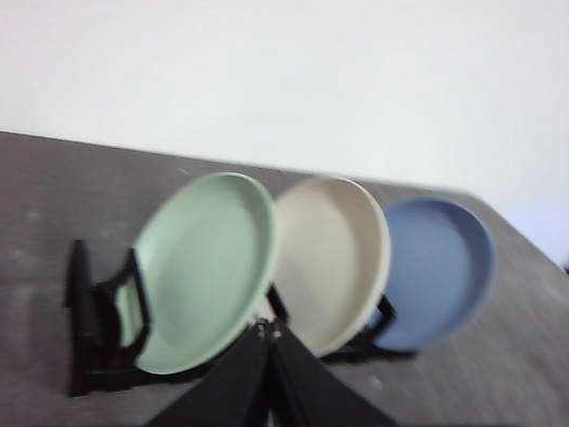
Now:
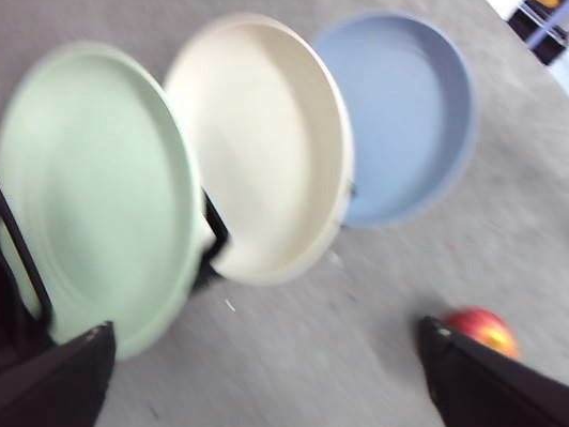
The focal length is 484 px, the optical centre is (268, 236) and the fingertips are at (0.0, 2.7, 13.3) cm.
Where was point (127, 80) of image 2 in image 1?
[242, 193]
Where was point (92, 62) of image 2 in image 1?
[220, 183]
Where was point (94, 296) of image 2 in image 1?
[173, 340]
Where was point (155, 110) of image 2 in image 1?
[256, 212]
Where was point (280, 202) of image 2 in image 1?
[330, 303]
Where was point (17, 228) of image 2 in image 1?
[142, 276]
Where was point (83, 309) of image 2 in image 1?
[162, 350]
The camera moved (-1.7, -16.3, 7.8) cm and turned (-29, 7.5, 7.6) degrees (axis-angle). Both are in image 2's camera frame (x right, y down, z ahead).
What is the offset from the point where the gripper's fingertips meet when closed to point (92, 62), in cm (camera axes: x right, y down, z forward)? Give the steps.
Match in image 1: (220, 183)
Lens distortion: small
With the camera's turn undone = (220, 183) rotated by (29, -7.5, -7.6) degrees = (108, -97)
Disparity in y = -97 - 62 = -159 px
Pixels from centre = -97 - 236 = -333 px
Depth = (focal length × move down - pixels from centre × move ahead) / disparity = (484 × (-16.3) - (-333) × 7.8) / (-159) = (-7889.2 - (-2597.4)) / (-159) = -5291.8 / (-159) = 33.3 cm
Right of the camera = (x - centre x) × depth / focal length = (92 - 268) × 33.3 / 484 = -12.1 cm
Down from the camera = (y - centre y) × depth / focal length = (62 - 236) × 33.3 / 484 = -12.0 cm
Offset = (right, down, depth) - fingertips = (-12.1, -12.0, 33.3) - (0.0, 2.7, 13.3) = (-12.1, -14.7, 20.0) cm
If I closed now, would that point be between the fingertips? no
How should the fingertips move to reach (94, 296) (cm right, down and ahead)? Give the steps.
Match in image 1: (173, 340)
Lens distortion: small
With the camera's turn undone = (173, 340) rotated by (29, -7.5, -7.6) degrees = (100, 106)
Disparity in y = 106 - 296 = -190 px
Pixels from centre = 106 - 236 = -130 px
Depth = (focal length × move down - pixels from centre × move ahead) / disparity = (484 × (-16.3) - (-130) × 7.8) / (-190) = (-7889.2 - (-1014)) / (-190) = -6875.2 / (-190) = 36.2 cm
Right of the camera = (x - centre x) × depth / focal length = (94 - 268) × 36.2 / 484 = -13.0 cm
Down from the camera = (y - centre y) × depth / focal length = (296 - 236) × 36.2 / 484 = 4.5 cm
Offset = (right, down, depth) - fingertips = (-13.0, 4.5, 36.2) - (0.0, 2.7, 13.3) = (-13.0, 1.8, 22.9) cm
If I closed now, would that point be between the fingertips? no
